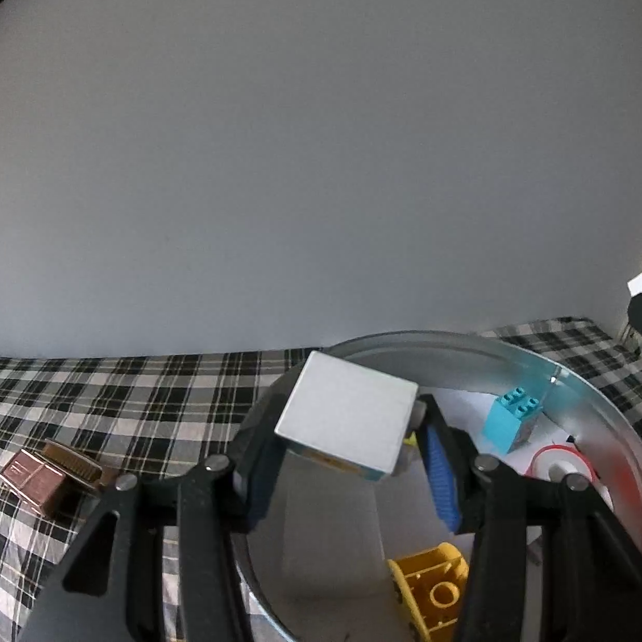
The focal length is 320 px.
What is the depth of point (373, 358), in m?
0.26
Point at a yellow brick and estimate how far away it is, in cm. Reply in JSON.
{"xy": [432, 588], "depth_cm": 10.2}
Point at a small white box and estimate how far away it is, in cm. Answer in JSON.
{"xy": [349, 422], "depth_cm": 9.2}
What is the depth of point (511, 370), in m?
0.26
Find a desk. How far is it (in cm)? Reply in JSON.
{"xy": [102, 404], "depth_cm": 24.2}
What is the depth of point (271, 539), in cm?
13.5
